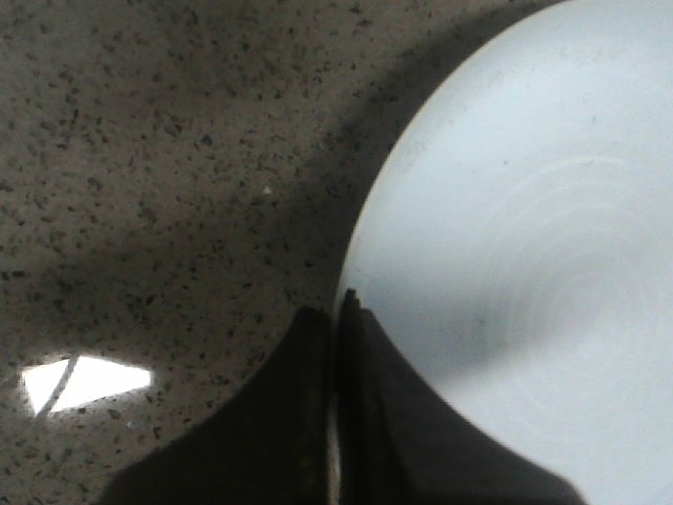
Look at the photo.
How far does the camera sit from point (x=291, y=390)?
8.2 cm from the camera.

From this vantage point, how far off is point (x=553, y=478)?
It's roughly 6.1 cm from the lens.

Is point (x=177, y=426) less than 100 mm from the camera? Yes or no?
No.

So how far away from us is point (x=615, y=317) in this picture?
Maybe 16.7 cm.

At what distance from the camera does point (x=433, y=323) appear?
The camera is 15.0 cm from point (x=433, y=323).

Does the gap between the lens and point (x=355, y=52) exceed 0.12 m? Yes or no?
Yes.

